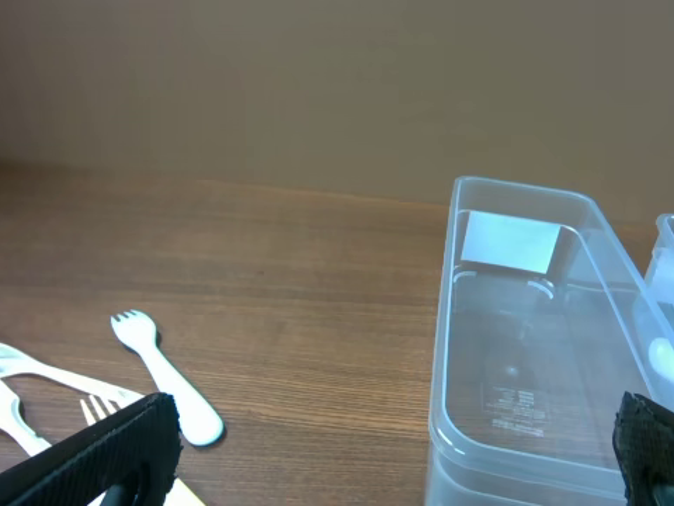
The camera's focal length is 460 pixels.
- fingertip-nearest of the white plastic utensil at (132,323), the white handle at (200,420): The white handle.
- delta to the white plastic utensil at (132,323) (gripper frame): Left: 8.1 inches, down: 5.1 inches, forward: 8.6 inches.
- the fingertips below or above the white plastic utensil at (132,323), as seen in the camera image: Below.
